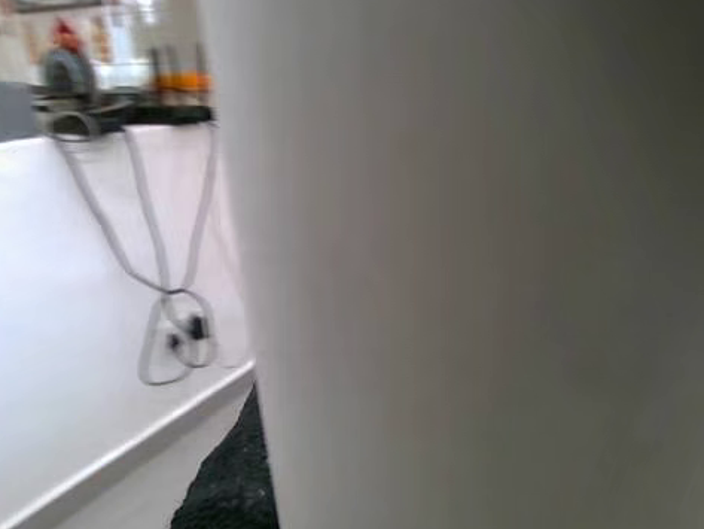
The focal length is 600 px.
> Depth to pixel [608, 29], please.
3.8cm
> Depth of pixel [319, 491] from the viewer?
5.7cm
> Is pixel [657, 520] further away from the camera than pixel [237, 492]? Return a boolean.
False
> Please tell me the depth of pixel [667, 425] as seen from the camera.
4.5cm
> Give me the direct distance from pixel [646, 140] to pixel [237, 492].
5.7cm
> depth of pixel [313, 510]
5.9cm
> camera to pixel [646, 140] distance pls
3.9cm
